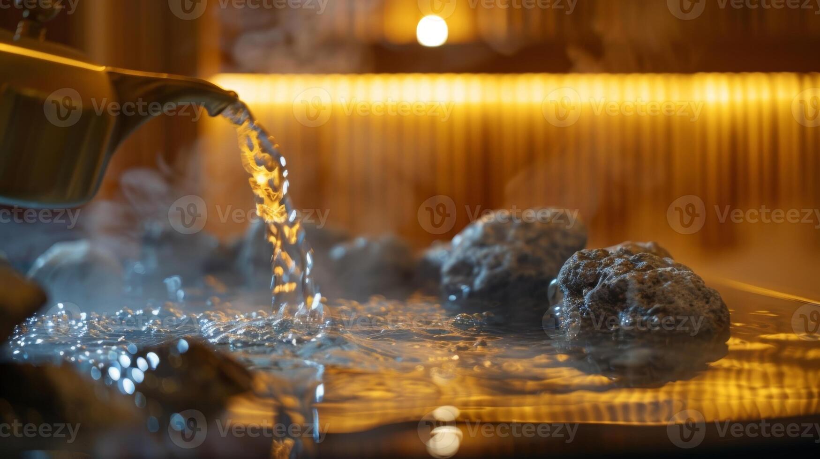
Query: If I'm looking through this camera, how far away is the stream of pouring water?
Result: 53.5 centimetres
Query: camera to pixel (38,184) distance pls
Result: 37.9 centimetres
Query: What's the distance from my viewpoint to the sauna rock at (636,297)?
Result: 39.7 centimetres
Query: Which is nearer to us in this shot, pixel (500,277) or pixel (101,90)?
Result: pixel (101,90)
